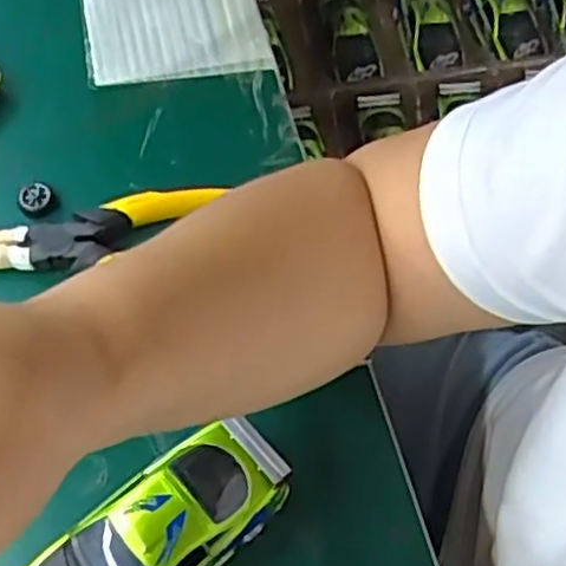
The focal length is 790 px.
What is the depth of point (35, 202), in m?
0.432
